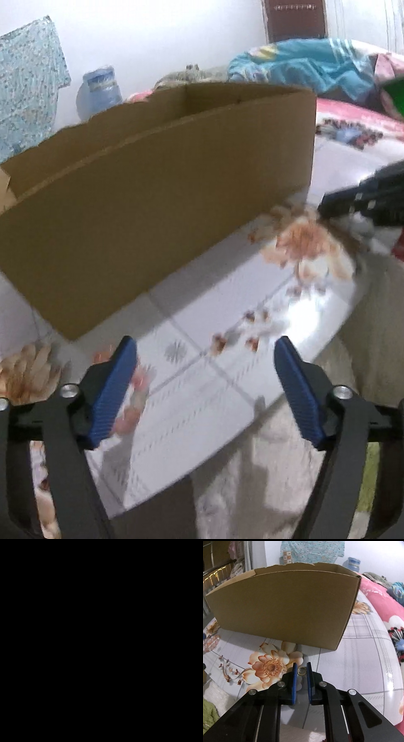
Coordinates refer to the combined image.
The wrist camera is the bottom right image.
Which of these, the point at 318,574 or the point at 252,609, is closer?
the point at 318,574

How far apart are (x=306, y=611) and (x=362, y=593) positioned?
0.34 metres

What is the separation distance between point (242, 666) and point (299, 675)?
0.318 feet

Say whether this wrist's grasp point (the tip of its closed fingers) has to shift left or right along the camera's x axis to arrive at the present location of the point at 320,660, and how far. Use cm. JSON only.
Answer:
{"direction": "right", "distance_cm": 2.4}

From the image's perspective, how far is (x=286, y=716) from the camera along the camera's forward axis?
8.6 centimetres

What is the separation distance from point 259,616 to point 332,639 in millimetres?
108

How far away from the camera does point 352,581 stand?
6.2 centimetres

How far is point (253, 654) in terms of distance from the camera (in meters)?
0.14

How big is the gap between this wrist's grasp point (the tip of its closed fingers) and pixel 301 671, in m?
0.006

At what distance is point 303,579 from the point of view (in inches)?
2.84

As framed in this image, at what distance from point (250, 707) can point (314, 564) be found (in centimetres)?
32.3

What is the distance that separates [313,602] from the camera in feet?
0.30

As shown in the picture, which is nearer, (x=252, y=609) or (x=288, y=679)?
(x=288, y=679)

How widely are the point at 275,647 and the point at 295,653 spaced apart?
0.118 feet

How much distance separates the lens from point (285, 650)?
0.15 meters

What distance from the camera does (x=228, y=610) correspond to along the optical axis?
0.13 meters

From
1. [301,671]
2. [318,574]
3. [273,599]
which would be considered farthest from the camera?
[301,671]

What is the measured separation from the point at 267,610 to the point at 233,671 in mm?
116

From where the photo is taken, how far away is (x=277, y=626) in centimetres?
13.4

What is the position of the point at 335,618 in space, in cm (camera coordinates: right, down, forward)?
(3.5, -2.5, 10.0)

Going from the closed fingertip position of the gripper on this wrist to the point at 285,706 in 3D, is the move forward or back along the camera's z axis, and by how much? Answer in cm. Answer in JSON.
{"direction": "back", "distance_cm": 3.4}

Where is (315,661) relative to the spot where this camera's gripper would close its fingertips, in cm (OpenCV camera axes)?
(1.7, -1.0, 0.7)

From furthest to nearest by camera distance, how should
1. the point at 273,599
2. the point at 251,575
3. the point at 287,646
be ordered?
the point at 251,575 → the point at 287,646 → the point at 273,599

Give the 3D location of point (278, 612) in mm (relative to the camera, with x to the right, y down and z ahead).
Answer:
(-32, -36, 111)

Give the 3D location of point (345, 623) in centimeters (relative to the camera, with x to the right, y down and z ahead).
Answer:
(4.8, -2.1, 10.1)

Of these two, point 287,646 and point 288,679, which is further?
point 287,646

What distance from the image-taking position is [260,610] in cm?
11.5
